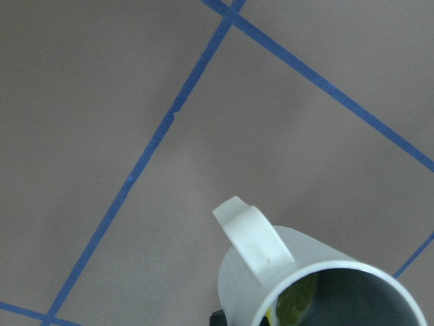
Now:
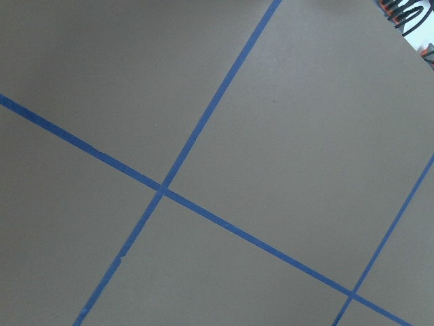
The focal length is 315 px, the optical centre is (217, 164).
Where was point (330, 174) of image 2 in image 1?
out of view
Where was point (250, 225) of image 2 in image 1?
[352, 81]
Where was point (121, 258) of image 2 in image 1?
[174, 113]
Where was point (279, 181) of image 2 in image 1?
[403, 15]
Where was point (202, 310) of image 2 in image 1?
[275, 192]
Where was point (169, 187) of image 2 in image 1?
[239, 13]
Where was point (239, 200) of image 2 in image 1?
[341, 41]
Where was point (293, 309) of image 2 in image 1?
[391, 203]
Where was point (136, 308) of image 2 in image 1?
[193, 180]
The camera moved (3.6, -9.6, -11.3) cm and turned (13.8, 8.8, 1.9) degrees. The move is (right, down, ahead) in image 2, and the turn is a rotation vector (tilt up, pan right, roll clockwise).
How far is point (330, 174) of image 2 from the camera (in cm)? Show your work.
In image 1: out of view, so can't triangulate
Depth ≈ 50.0 cm
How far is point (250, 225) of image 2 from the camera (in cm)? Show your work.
In image 1: (352, 81)
Lens distortion: small
Corrected for the turn = (352, 81) rotated by (-13.8, -8.8, -1.9) degrees = (293, 158)
Parallax in y = 158 − 225 = -67 px
Pixels from centre = 158 − 164 = -6 px
Depth = (focal length × move down − pixels from centre × move ahead) / parallax = (315 × (-9.6) − (-6) × (-11.3)) / (-67) = (-3024 − 67.8) / (-67) = -3091.8 / (-67) = 46.1 cm
